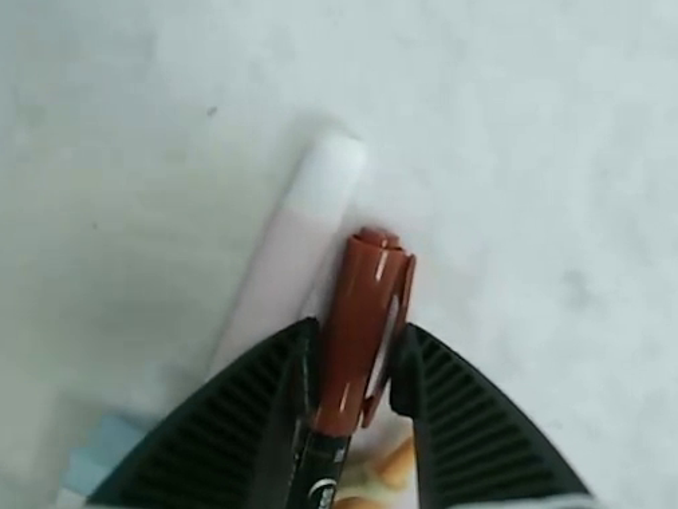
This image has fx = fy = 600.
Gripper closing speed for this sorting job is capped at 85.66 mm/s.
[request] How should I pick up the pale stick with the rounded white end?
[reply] Gently, gripping across its narrow sides.
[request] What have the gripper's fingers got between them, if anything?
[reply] A dark pen or marker with a red-brown cap is between the gripper's fingers.
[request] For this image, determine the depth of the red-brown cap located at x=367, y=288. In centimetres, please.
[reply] 12.5 centimeters
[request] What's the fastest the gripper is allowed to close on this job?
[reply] 85.66 mm/s
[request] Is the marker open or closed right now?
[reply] It is closed, with its cap on.
